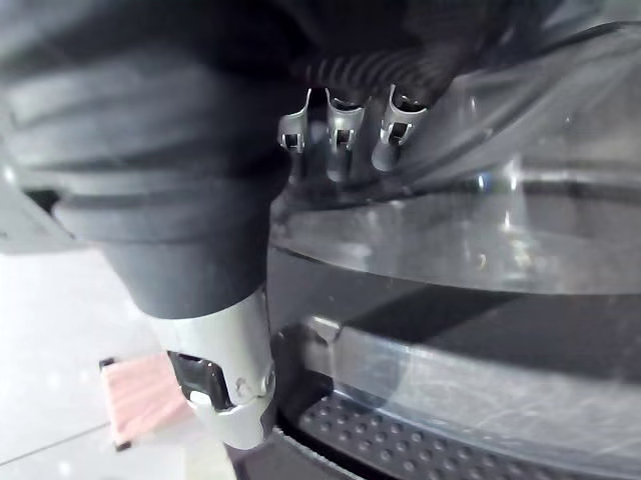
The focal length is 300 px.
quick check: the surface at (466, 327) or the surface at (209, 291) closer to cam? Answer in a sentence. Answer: Between the surface at (209, 291) and the surface at (466, 327), the nearer to the camera turns out to be the surface at (209, 291).
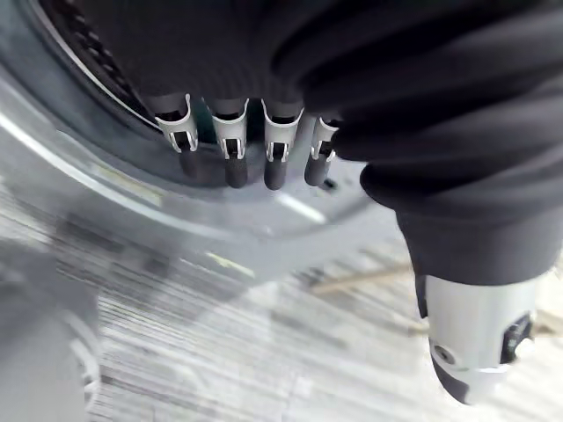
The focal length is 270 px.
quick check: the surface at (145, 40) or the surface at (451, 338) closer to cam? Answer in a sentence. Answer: Between the surface at (451, 338) and the surface at (145, 40), the nearer to the camera turns out to be the surface at (145, 40).
